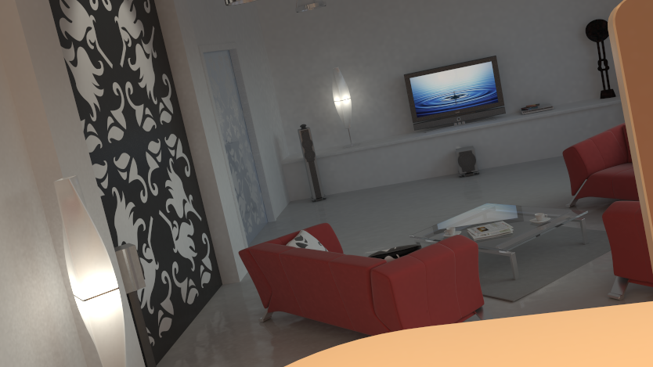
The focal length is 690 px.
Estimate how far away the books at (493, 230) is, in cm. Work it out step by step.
Edge pixels: (469, 236), (512, 226)
Actual size ~ 38.8 cm
Size in pixels = sqrt((512 - 469)**2 + (236 - 226)**2) = 44 px
Distance from the camera = focal length * actual size / size in pixels = 690 * 38.8 / 44 = 608.5 cm
